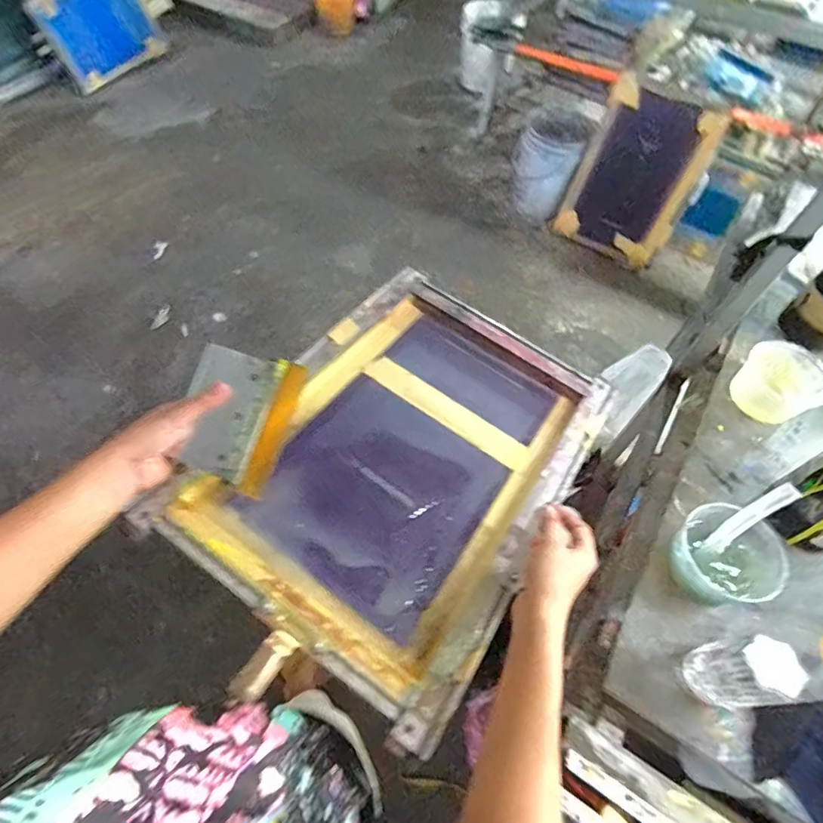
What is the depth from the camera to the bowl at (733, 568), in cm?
62.6
